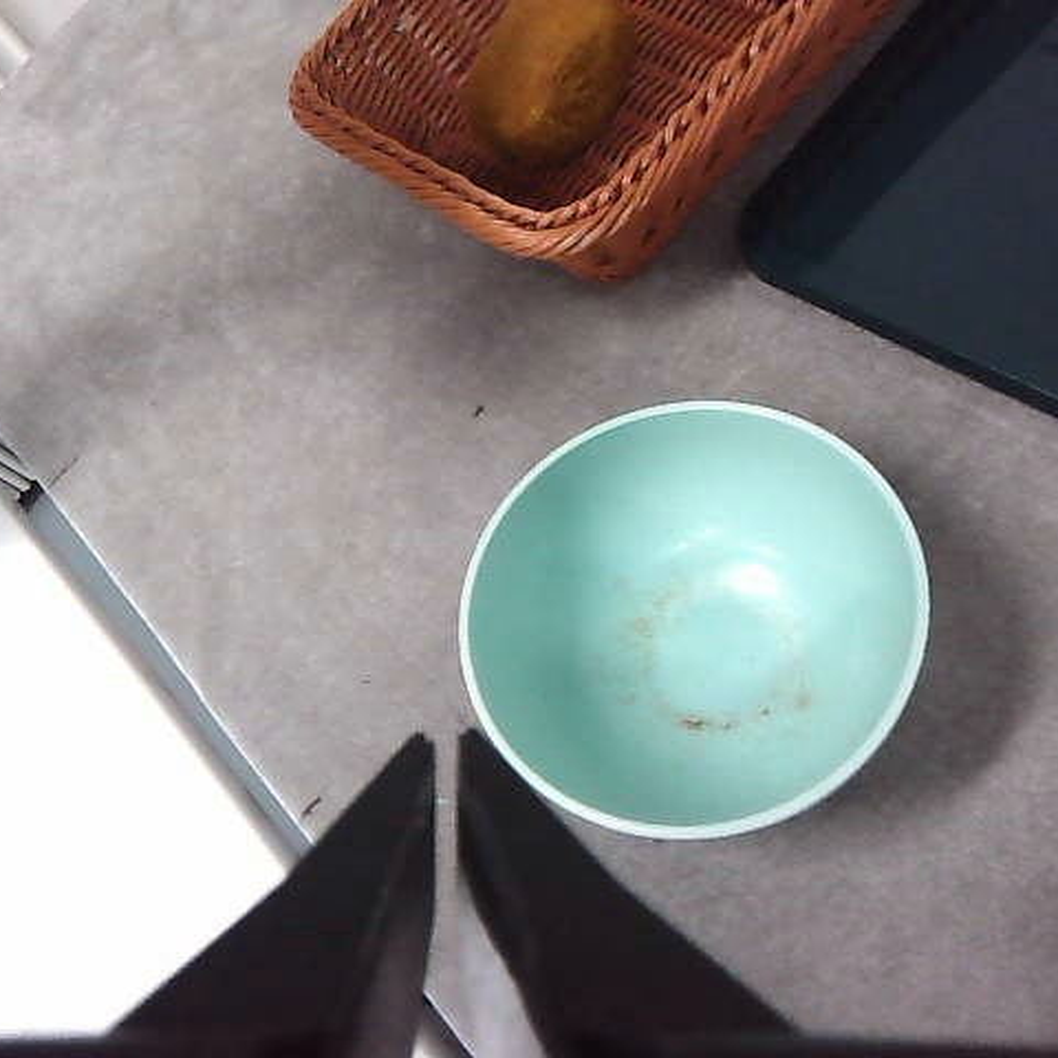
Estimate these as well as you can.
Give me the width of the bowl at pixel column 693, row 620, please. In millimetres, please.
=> 117 mm
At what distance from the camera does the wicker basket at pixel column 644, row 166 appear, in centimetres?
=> 31.7 cm
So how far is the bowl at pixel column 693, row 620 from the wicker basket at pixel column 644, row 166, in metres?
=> 0.145 m
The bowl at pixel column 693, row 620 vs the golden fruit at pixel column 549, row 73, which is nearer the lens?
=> the bowl
